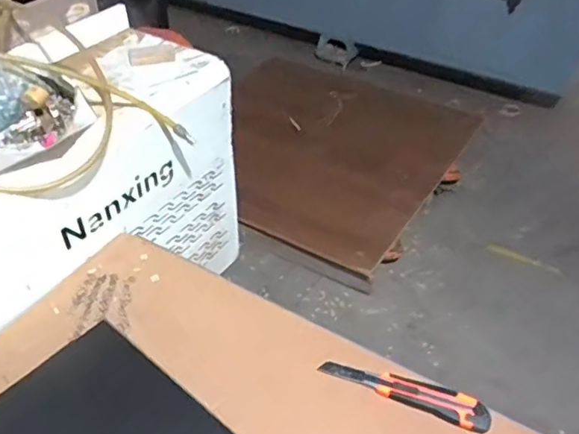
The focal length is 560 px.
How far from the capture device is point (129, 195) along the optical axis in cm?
93.7

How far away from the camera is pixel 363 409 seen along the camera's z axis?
0.710 metres

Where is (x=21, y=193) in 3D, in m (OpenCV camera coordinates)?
(-0.367, -0.032, 0.757)

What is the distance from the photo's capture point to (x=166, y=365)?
2.505 ft

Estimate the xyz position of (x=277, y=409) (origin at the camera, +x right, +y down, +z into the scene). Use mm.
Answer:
(-15, 254, 723)

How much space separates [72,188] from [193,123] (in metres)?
0.283

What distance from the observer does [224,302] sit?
82.9 cm

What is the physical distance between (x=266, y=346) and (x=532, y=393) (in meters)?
1.320

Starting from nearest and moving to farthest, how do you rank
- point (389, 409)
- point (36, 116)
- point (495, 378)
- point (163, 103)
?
point (389, 409), point (36, 116), point (163, 103), point (495, 378)

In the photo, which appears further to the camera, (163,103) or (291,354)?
(163,103)

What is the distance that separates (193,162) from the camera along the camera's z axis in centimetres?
107.2

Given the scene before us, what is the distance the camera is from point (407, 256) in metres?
2.157

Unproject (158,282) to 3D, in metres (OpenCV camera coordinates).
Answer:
(-0.205, 0.103, 0.861)

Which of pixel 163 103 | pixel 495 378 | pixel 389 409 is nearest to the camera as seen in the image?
pixel 389 409

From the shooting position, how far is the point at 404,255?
216.0 centimetres

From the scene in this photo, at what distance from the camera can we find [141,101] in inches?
35.84

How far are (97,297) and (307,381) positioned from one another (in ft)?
1.133

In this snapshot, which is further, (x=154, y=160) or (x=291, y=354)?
(x=154, y=160)

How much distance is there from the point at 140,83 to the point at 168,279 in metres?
0.341

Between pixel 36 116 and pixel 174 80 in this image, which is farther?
pixel 174 80

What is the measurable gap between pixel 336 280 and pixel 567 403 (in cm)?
81.1

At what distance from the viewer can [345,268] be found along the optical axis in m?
1.933

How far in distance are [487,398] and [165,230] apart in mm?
1243
